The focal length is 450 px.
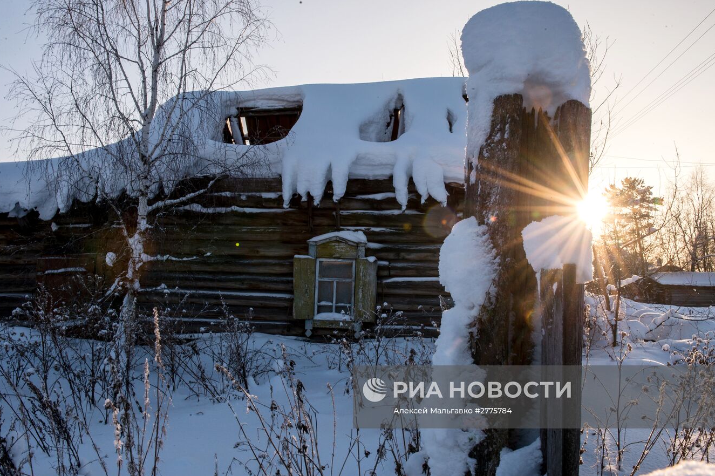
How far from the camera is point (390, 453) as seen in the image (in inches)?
119

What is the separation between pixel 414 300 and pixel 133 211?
4.78 meters

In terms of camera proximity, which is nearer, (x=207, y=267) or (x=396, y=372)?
(x=396, y=372)

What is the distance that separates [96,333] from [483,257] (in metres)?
6.39

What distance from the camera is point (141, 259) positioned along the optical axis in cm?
552

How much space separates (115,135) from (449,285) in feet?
16.4

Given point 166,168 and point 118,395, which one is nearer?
point 118,395

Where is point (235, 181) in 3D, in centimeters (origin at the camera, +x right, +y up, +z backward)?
(-175, 81, -644)

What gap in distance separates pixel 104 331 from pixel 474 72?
13.9 feet

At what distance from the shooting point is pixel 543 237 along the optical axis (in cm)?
161

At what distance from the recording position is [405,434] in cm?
325

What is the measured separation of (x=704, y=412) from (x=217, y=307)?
649 centimetres

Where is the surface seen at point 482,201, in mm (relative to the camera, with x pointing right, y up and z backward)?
(492, 143, -1788)

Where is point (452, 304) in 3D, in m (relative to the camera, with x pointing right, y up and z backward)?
(0.50, -0.34, -2.38)

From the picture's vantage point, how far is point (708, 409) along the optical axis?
2282 millimetres

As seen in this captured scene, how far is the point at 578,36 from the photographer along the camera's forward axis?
1723 millimetres

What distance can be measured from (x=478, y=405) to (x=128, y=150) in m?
5.34

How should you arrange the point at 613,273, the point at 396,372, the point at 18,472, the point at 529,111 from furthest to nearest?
the point at 613,273 > the point at 396,372 > the point at 18,472 > the point at 529,111

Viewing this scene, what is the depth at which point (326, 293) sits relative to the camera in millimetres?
7356

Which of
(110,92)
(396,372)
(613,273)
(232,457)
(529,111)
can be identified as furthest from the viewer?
(613,273)

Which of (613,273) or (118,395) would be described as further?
(613,273)

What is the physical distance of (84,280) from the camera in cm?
728

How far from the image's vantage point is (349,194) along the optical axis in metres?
7.24
